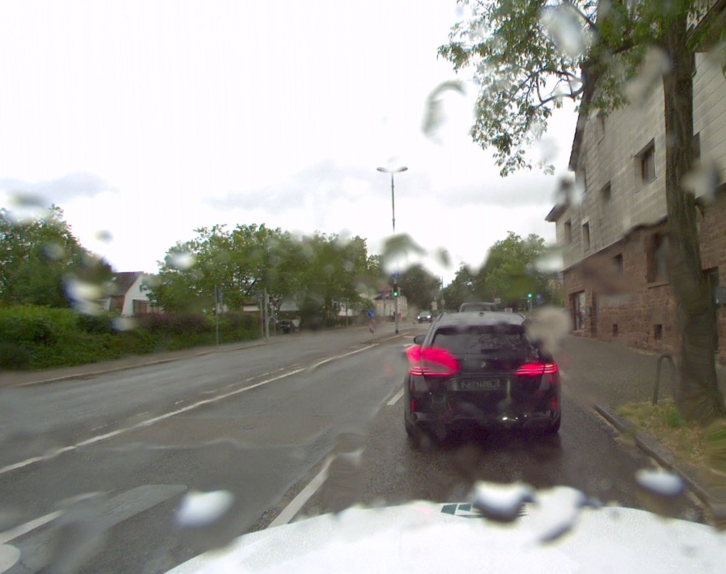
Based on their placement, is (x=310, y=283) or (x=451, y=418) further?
(x=310, y=283)

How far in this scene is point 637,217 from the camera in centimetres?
1369

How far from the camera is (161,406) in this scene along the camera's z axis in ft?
30.7

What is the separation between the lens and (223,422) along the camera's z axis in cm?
769

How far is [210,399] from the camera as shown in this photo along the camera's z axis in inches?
386

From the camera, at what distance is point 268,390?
10659 millimetres

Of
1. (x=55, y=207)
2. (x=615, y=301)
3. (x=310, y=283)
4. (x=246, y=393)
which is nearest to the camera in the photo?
(x=246, y=393)

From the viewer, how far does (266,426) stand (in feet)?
24.0

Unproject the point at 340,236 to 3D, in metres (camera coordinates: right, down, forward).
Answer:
(-1.84, -5.47, 59.36)

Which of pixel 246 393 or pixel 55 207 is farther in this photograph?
pixel 55 207

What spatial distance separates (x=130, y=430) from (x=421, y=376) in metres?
4.32

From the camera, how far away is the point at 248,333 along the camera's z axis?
3579 centimetres

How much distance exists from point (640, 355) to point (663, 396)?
623cm

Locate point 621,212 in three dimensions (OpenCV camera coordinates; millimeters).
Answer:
(8265, -2366, 15104)

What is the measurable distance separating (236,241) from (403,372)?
2132 inches

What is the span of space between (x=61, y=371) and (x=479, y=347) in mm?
18000

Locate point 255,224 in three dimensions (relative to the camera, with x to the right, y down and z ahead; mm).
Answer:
(-11216, -6860, 62822)

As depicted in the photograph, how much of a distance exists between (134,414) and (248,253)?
51622 millimetres

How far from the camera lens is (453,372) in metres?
5.44

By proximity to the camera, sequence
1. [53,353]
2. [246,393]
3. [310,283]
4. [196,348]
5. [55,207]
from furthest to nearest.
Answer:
1. [55,207]
2. [310,283]
3. [196,348]
4. [53,353]
5. [246,393]

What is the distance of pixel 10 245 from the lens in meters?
57.9

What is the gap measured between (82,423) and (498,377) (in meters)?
6.35

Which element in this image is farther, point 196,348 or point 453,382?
point 196,348
